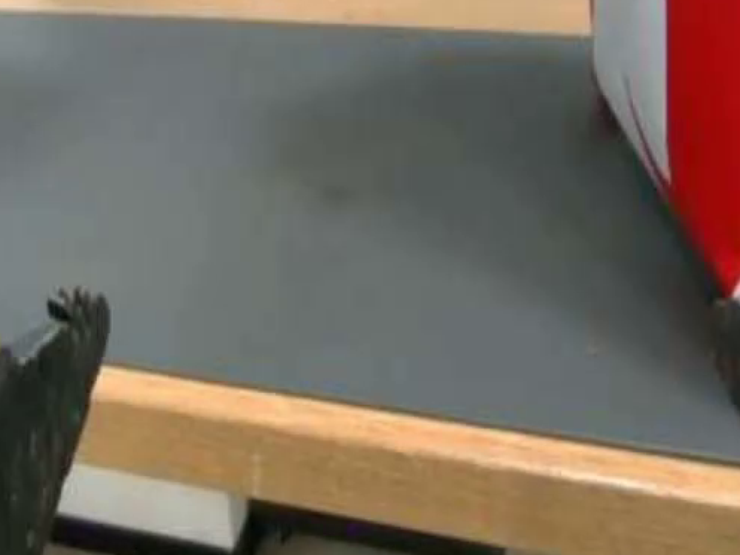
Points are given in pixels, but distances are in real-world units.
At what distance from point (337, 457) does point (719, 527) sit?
0.375ft

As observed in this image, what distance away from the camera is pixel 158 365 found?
0.247 metres

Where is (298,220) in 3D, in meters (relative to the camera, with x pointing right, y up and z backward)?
(-0.032, 0.019, -0.324)

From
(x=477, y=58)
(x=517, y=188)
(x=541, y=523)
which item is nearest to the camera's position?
(x=541, y=523)

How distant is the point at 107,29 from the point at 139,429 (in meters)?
0.416

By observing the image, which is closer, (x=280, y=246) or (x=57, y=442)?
(x=57, y=442)

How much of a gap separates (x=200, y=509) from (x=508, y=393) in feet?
3.429

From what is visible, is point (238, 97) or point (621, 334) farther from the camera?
point (238, 97)

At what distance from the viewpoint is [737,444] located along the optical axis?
0.219m

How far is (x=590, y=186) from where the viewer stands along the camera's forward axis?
0.348 metres

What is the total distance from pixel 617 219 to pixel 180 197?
0.200 meters

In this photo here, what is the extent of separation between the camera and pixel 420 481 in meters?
0.226

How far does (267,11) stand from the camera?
0.631m

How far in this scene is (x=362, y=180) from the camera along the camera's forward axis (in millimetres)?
356

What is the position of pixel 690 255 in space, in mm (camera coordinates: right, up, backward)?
(130, 7, -299)

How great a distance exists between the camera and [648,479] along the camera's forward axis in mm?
212

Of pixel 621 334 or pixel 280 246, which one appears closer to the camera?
pixel 621 334

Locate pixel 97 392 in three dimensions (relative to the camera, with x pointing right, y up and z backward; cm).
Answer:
(-9.2, -2.9, -24.1)

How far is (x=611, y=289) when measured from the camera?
0.919 ft

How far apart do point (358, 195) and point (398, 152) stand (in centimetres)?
4.9

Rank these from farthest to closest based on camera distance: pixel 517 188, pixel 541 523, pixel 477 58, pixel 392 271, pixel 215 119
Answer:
1. pixel 477 58
2. pixel 215 119
3. pixel 517 188
4. pixel 392 271
5. pixel 541 523

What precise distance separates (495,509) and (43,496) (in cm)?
15.4

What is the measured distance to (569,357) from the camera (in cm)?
24.8
